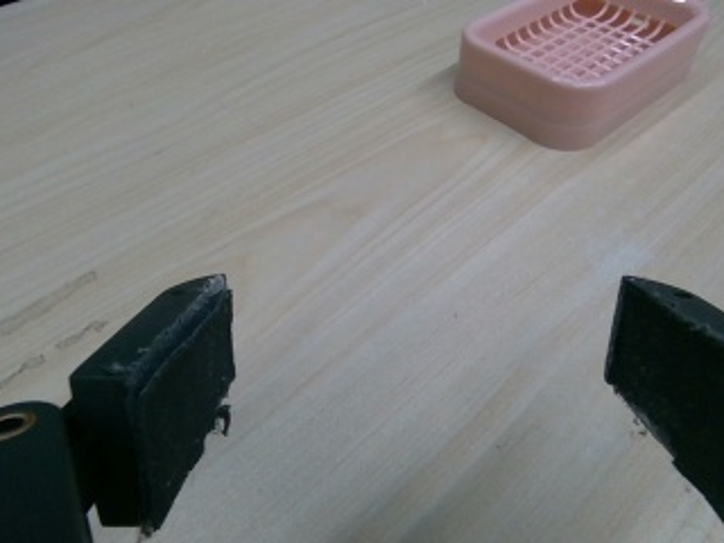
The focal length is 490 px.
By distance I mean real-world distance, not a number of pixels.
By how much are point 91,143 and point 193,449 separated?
0.785 feet

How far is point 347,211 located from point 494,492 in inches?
5.10

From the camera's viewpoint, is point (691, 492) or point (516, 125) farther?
point (516, 125)

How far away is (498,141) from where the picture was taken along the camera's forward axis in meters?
0.25

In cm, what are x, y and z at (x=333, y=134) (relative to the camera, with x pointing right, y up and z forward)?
(-1.5, 7.2, 25.7)

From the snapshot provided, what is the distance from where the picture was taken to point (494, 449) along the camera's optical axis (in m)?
0.15

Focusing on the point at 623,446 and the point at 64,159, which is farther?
the point at 64,159

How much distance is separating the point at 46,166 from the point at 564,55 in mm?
283

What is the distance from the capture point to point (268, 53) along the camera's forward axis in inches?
12.33

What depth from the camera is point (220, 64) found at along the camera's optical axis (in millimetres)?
308

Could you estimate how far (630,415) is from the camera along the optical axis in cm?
15.8

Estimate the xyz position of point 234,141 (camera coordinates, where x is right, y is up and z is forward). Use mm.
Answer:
(-67, 68, 259)

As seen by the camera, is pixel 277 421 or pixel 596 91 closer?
pixel 277 421

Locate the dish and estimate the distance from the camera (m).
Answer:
(580, 59), 0.266 m

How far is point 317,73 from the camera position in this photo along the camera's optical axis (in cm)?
29.5

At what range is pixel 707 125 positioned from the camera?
0.25m

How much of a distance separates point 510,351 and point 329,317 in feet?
0.22

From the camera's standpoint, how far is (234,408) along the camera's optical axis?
0.550 ft
